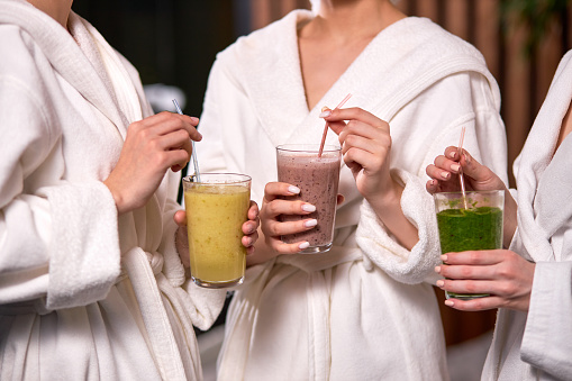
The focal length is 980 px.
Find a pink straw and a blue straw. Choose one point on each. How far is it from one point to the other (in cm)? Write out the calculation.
Pink straw: pixel (461, 168), depth ≈ 124.3 cm
Blue straw: pixel (192, 144), depth ≈ 130.2 cm
Offset across the image ≈ 34.9 cm
Depth offset = 130.2 − 124.3 = 5.9 cm
Distance = √(offset across the image² + depth offset²) = √(34.9² + 5.9²) = 35.4 cm
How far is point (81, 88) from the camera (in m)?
1.19
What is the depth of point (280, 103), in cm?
144.7
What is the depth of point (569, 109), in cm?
125.5
